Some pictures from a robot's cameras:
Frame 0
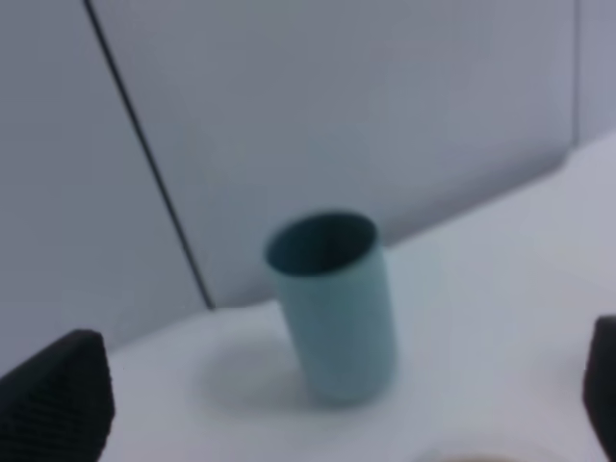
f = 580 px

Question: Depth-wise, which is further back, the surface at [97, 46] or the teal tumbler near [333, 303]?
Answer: the surface at [97, 46]

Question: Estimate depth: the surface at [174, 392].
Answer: around 44.2 cm

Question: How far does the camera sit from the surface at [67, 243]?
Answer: around 46.2 cm

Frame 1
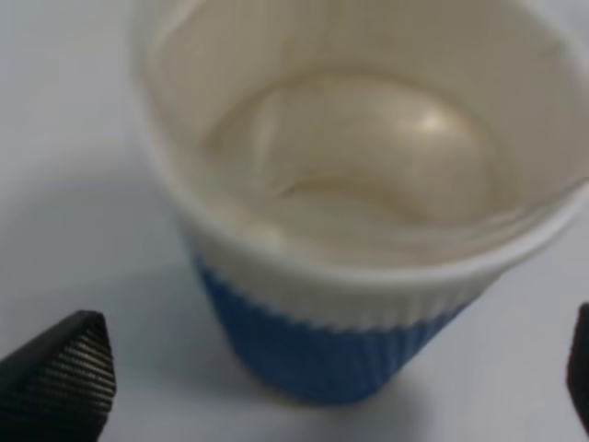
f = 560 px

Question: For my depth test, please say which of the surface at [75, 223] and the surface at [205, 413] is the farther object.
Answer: the surface at [75, 223]

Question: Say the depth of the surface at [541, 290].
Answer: around 19.4 cm

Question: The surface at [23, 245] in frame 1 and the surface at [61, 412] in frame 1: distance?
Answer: around 10.1 cm

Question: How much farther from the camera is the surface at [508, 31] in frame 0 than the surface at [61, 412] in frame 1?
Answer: 44.6 cm

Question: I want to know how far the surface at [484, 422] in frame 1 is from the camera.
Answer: around 16.8 cm

